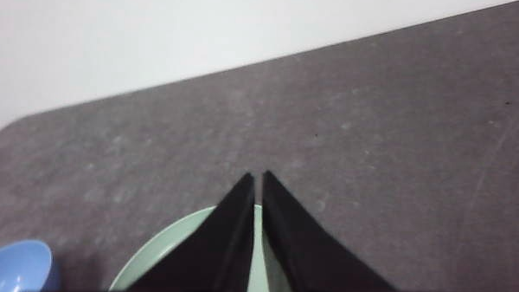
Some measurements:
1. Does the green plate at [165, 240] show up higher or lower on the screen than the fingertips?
lower
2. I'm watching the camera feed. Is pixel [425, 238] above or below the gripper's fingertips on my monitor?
below
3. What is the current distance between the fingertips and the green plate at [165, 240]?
around 33.6 cm
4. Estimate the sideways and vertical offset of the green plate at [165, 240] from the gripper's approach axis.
9.7 cm left, 22.7 cm down
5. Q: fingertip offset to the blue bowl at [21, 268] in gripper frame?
26.2 cm left, 26.9 cm down, 23.1 cm forward
